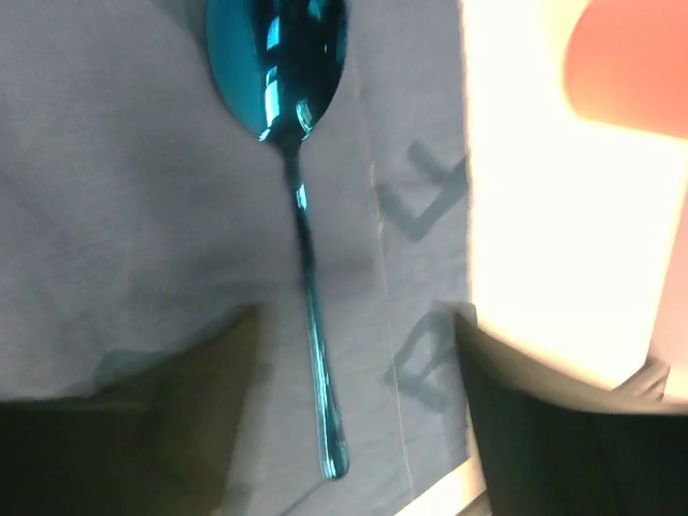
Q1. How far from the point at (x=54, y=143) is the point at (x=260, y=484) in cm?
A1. 14.5

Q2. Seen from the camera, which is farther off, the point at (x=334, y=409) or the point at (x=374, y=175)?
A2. point at (x=334, y=409)

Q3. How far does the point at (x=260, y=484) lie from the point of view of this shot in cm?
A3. 17.2

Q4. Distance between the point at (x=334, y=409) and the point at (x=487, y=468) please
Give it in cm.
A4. 8.3

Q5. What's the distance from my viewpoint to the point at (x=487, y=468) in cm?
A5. 11.0

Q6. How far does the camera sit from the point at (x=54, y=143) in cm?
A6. 9.9

